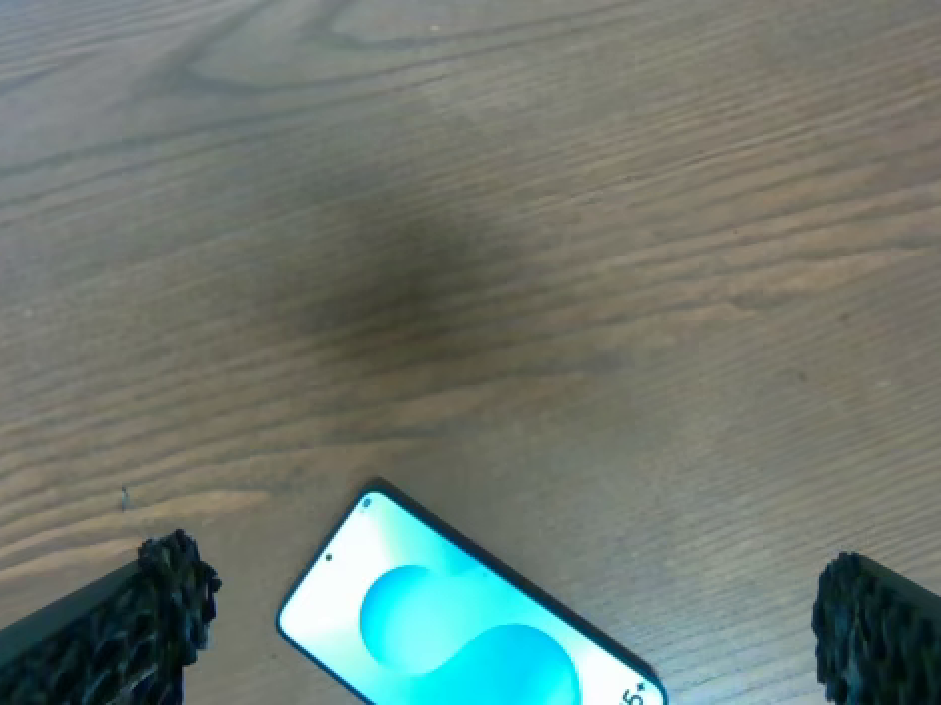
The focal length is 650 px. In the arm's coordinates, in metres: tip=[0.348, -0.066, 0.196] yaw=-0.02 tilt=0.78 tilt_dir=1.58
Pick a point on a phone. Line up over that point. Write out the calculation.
Phone: at (429, 627)
Where the gripper would land: (521, 584)
Error right in the picture ≈ -0.039 m
Error up in the picture ≈ -0.018 m
Picture right, in the arm's axes = (cos(yaw), sin(yaw)) = (cos(-0.02), sin(-0.02)) = (1.000, -0.020)
Picture up, in the arm's axes = (-sin(yaw), cos(yaw)) = (0.020, 1.000)
Move = error right × picture right + error up × picture up = -0.039 × (1.000, -0.020) + (-0.018) × (0.020, 1.000) = (-0.039, -0.017) m
New position = tip + move = (0.348, -0.066) + (-0.039, -0.017) = (0.309, -0.083) m
Length of the move = √((-0.039)² + (-0.017)²) = 0.043 m
Lined up before the move (within 0.02 m)? 0.043 ≥ 0.02, so no
